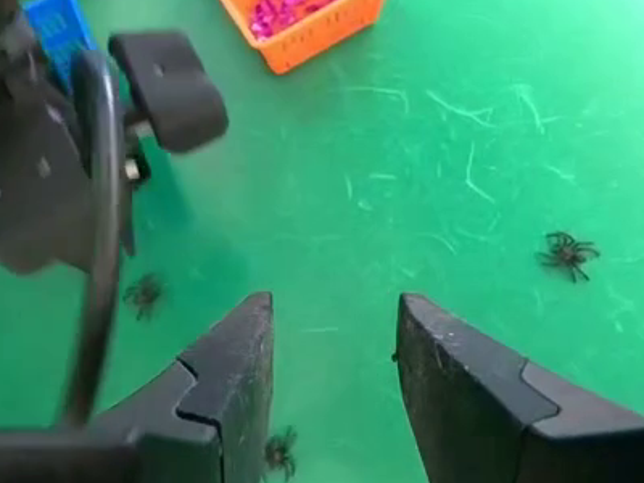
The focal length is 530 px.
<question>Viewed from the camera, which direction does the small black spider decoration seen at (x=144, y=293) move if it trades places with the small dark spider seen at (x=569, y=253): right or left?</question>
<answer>Right.</answer>
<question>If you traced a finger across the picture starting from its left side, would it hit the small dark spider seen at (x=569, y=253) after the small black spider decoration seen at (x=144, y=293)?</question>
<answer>Yes.</answer>
